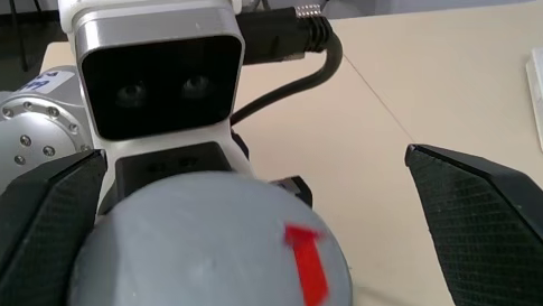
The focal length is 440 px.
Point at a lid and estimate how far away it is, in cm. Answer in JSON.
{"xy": [188, 305], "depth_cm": 6.7}
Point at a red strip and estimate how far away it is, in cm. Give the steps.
Location: (297, 237)
Opposite edges: (300, 226), (323, 301)
Size in the image = √((323 - 300)² + (301 - 226)²) = 78 px
Real size ≈ 1.3 cm
Depth = focal length · real size / size in the image = 440 · 1.3 / 78 = 7.3 cm
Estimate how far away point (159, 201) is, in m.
0.085
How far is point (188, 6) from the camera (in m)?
0.112
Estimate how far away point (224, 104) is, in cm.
13.4
